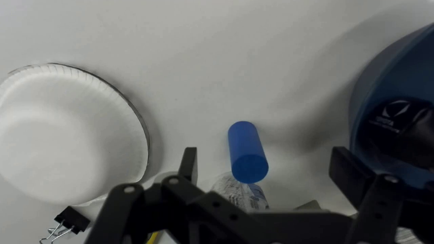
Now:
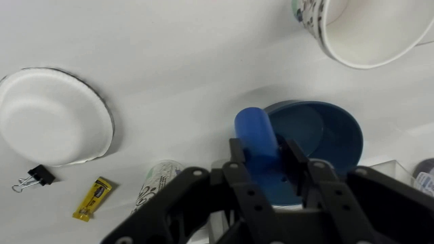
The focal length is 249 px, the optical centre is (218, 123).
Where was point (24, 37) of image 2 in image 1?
[2, 26]
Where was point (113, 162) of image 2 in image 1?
hidden
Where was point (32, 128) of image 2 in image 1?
[33, 155]
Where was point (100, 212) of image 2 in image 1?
out of view
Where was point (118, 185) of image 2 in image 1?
hidden
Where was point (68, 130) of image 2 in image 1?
[82, 149]
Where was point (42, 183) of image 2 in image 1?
[76, 231]
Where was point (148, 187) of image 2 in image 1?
hidden
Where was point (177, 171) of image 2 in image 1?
[250, 186]
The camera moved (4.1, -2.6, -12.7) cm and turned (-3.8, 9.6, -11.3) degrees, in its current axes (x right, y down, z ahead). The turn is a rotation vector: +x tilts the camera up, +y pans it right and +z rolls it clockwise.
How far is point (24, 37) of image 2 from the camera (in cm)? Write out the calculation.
In image 1: (2, 26)
Lens distortion: small
With the camera's turn undone = (2, 26) rotated by (3.8, -9.6, 11.3) degrees = (-63, -69)
Parallax in y = -69 − 37 = -106 px
Pixels from centre = -69 − 123 = -192 px
Depth = (focal length × move down − pixels from centre × move ahead) ÷ parallax = (249 × (-2.6) − (-192) × (-12.7)) ÷ (-106) = (-647.4 − 2438.4) ÷ (-106) = -3085.8 ÷ (-106) = 29.1 cm
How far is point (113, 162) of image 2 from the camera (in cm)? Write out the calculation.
In image 1: hidden, so can't triangulate
Depth ≈ 39.7 cm
